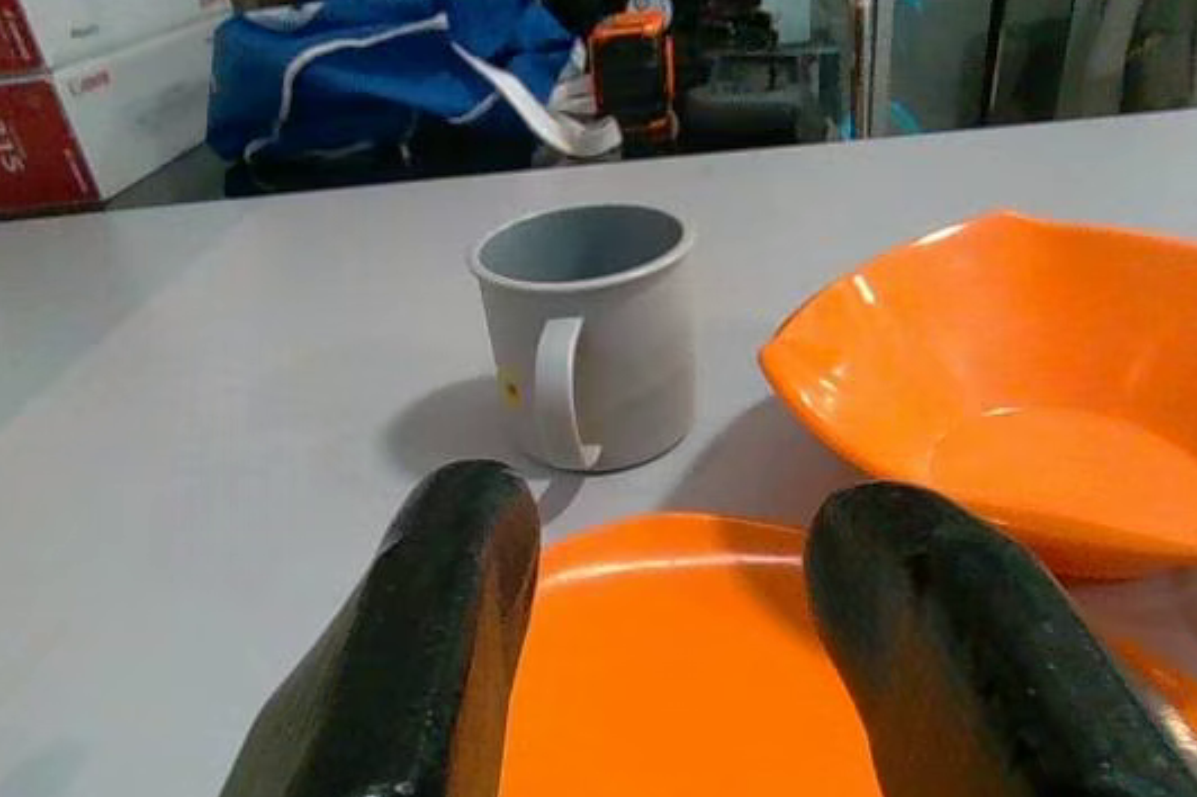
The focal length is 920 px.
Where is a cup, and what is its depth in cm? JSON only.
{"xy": [586, 284], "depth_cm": 29.4}
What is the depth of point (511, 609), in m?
0.090
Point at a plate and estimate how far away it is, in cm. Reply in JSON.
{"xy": [689, 795], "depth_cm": 21.9}
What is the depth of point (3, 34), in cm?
71.4
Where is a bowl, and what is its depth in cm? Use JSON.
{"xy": [1105, 390], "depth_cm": 32.9}
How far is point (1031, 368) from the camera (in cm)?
33.9
